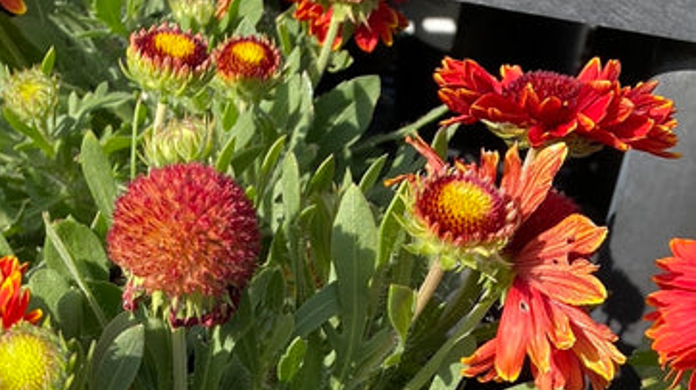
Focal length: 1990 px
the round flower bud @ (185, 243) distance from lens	482 millimeters
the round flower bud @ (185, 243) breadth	36 millimeters
